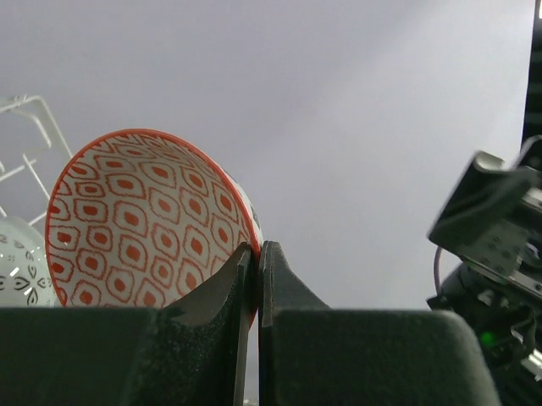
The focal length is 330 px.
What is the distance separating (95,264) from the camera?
0.613ft

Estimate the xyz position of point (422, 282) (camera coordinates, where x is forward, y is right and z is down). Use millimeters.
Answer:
(720, 323, 165)

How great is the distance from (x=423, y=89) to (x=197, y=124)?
1.269 feet

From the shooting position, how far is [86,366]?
0.100ft

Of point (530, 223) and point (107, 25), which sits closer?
point (530, 223)

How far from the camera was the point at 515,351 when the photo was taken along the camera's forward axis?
306 millimetres

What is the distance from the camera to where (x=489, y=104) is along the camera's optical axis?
0.606 meters

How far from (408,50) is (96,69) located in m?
0.482

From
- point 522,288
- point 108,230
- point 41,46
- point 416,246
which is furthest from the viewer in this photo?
point 416,246

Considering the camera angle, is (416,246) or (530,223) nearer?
(530,223)

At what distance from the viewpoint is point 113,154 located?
6.55 inches

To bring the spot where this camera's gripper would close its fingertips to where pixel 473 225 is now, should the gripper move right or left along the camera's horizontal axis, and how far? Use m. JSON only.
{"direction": "right", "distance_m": 0.148}

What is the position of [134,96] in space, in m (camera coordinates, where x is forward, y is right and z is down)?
(0.483, -0.205, -0.162)

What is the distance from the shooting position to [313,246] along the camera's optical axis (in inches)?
24.76

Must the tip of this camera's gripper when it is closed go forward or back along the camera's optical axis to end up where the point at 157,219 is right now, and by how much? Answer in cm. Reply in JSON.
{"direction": "forward", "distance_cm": 3.8}

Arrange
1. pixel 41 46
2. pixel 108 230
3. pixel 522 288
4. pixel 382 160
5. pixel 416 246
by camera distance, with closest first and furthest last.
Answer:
1. pixel 108 230
2. pixel 522 288
3. pixel 41 46
4. pixel 382 160
5. pixel 416 246

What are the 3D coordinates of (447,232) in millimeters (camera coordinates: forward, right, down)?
(243, 128, 18)

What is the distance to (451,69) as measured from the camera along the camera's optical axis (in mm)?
567

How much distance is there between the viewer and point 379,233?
65.0 centimetres

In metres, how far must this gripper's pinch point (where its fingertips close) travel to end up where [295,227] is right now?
0.461

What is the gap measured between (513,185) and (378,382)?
22.5 centimetres

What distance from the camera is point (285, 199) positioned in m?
0.585

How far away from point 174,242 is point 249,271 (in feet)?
0.321

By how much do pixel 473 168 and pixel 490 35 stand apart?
46.4cm

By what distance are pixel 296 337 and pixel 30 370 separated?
0.082ft

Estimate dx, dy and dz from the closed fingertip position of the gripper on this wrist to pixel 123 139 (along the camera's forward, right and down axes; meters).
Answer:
(0.010, -0.066, -0.051)

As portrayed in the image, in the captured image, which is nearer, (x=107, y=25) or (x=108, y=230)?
(x=108, y=230)
